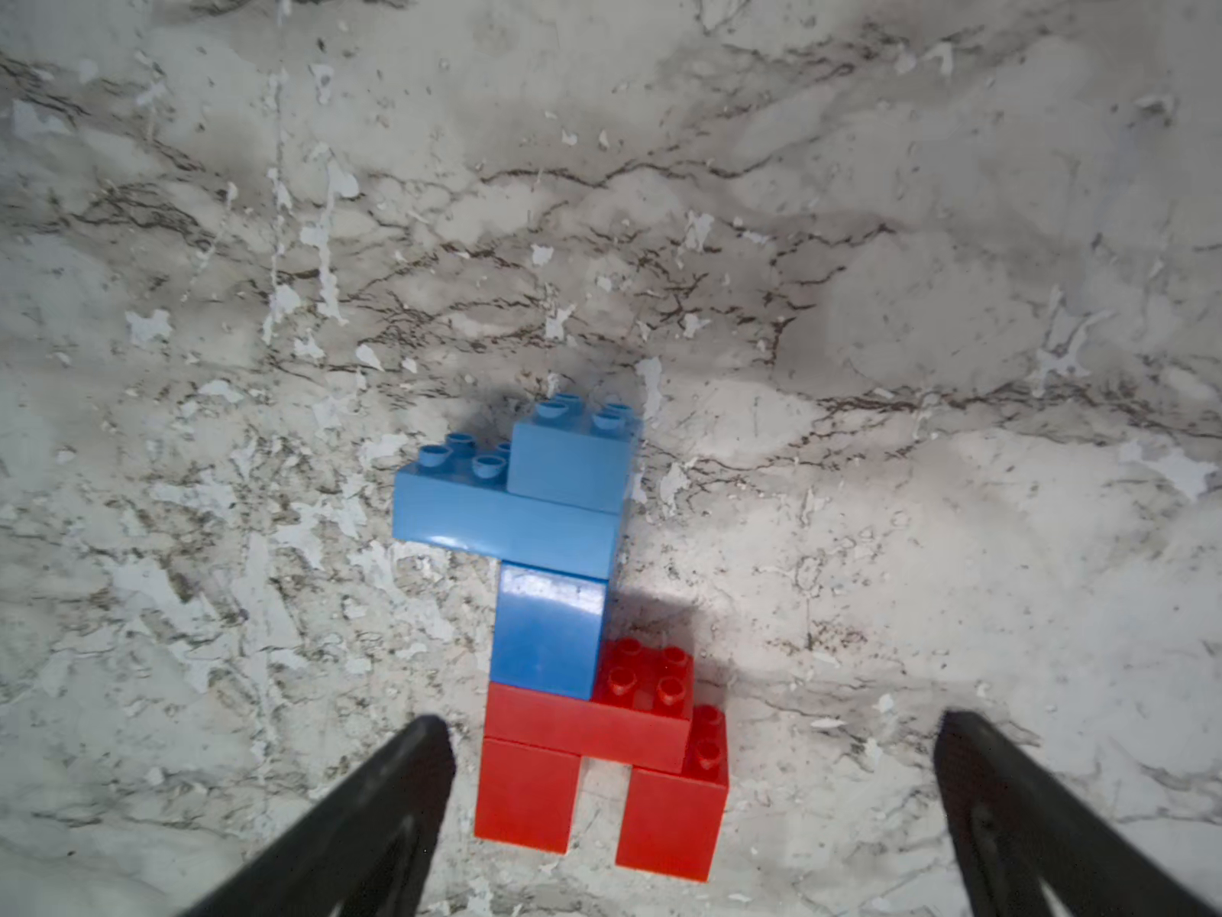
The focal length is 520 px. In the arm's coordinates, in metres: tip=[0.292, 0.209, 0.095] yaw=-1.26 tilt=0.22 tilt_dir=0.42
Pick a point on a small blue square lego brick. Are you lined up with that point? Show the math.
Small blue square lego brick: at (573, 450)
Going straight down, the gripper lands at: (691, 549)
Error right in the image ≈ -0.031 m
Error up in the image ≈ 0.040 m
Image right, in the arm's axes = (cos(yaw), sin(yaw)) = (cos(-1.26), sin(-1.26)) = (0.306, -0.952)
Image up, in the arm's axes = (-sin(yaw), cos(yaw)) = (0.952, 0.306)
Move = error right × image right + error up × image up = -0.031 × (0.306, -0.952) + 0.040 × (0.952, 0.306) = (0.029, 0.042) m
Target = tip + move = (0.292, 0.209) + (0.029, 0.042) = (0.321, 0.251) m
Distance to move = √(0.029² + 0.042²) = 0.051 m
Lined up (within 0.02 m)? 0.051 ≥ 0.02, so no
